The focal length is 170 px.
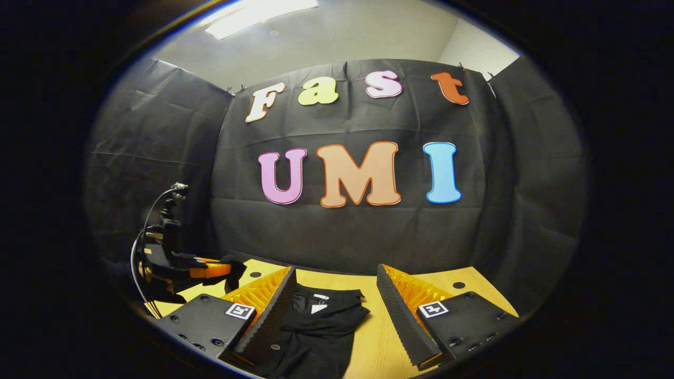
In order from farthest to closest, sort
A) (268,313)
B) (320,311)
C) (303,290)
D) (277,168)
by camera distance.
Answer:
(277,168)
(303,290)
(320,311)
(268,313)

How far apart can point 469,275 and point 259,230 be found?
1067 mm

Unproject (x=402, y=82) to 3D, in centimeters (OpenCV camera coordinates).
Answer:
(35.9, -73.5, 63.4)

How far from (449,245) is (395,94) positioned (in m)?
0.857

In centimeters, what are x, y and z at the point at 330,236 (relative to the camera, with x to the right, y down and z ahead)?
(-1.3, 15.6, 77.7)

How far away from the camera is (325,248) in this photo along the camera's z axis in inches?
31.04

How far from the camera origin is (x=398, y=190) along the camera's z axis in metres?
0.686

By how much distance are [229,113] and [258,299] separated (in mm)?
1352

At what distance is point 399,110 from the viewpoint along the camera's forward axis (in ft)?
2.151

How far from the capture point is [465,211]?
0.612m

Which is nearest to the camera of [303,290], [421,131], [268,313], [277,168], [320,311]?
[268,313]

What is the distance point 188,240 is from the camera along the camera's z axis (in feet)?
2.523

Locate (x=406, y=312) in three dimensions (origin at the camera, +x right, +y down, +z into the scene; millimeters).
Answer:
(40, 66, 71)

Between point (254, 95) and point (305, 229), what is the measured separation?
3.463 feet

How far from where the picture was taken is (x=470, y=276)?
19.77 inches

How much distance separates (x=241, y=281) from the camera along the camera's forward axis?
55.9 centimetres

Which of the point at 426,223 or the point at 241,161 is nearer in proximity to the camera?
the point at 426,223

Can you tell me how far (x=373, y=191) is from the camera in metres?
0.713

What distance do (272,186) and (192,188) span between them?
0.559 m

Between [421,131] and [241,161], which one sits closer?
[421,131]

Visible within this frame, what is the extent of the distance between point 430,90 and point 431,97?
59mm

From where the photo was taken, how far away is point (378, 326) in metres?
0.339

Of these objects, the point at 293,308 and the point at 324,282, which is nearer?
the point at 293,308
